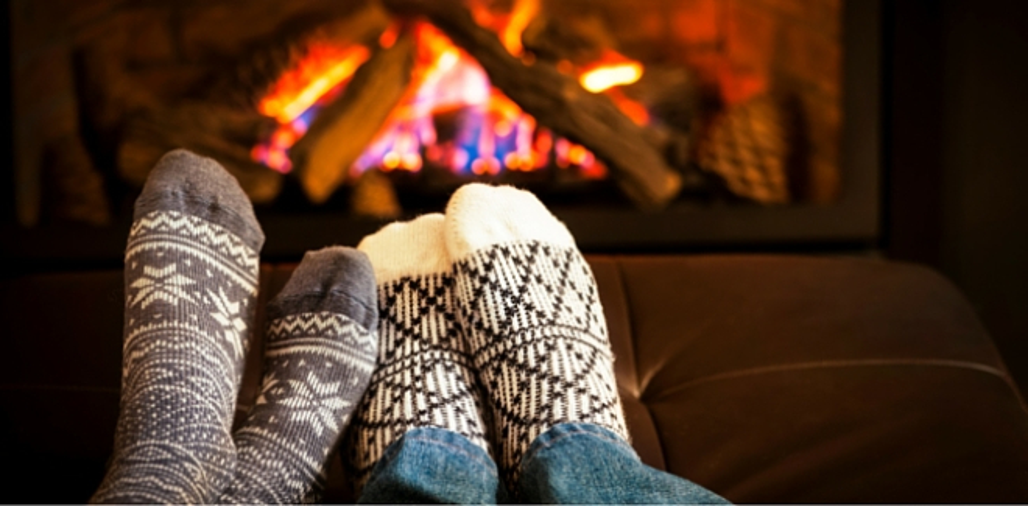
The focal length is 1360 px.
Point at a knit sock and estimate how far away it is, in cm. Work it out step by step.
Location: (530, 318)
Edge pixels: (489, 187), (561, 421)
Size in pixels = √((561 - 489)² + (421 - 187)²) = 245 px
True size ≈ 19.1 cm
Distance from the camera = focal length × true size / size in pixels = 1360 × 19.1 / 245 = 106.0 cm
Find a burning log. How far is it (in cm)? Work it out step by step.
Location: (352, 120)
Edge pixels: (304, 190), (411, 39)
Size in pixels = √((411 - 304)² + (190 - 39)²) = 185 px
True size ≈ 21.8 cm
Distance from the camera = focal length × true size / size in pixels = 1360 × 21.8 / 185 = 160.3 cm
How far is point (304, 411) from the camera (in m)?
1.01
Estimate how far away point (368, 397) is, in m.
1.05
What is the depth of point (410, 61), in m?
1.61
